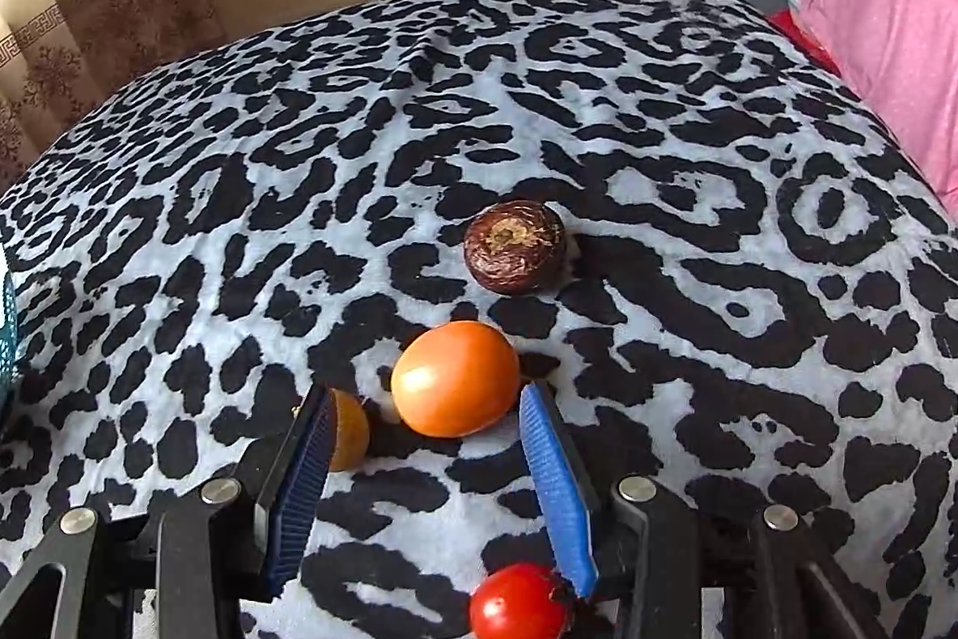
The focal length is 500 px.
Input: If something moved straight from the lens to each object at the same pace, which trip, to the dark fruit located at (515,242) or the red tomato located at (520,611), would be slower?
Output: the dark fruit
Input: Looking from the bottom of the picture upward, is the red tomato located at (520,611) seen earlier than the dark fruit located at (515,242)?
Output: yes
